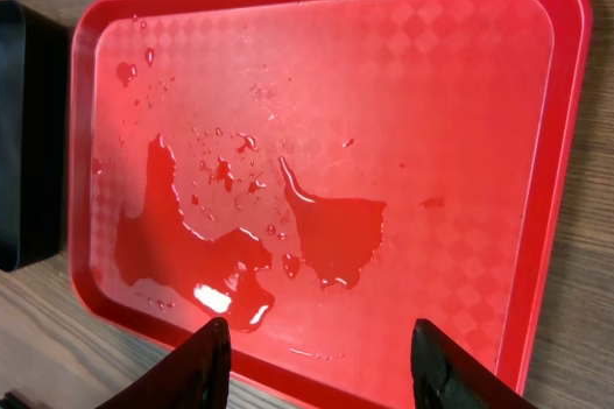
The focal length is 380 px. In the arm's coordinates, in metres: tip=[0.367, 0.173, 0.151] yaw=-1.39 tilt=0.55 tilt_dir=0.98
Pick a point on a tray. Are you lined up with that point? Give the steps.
Tray: pixel (322, 131)
Going straight down, the gripper lands at: (422, 240)
Offset right in the image ≈ -0.069 m
Offset up in the image ≈ 0.072 m
Image right, in the arm's axes = (cos(yaw), sin(yaw)) = (cos(-1.39), sin(-1.39)) = (0.180, -0.984)
Image up, in the arm's axes = (-sin(yaw), cos(yaw)) = (0.984, 0.180)
Move = offset right * image right + offset up * image up = -0.069 * (0.180, -0.984) + 0.072 * (0.984, 0.180) = (0.058, 0.081) m
New position = tip + move = (0.367, 0.173) + (0.058, 0.081) = (0.425, 0.254) m
Distance to move = sqrt(0.058^2 + 0.081^2) = 0.100 m
Lined up (within 0.02 m)? 0.100 >= 0.02, so no
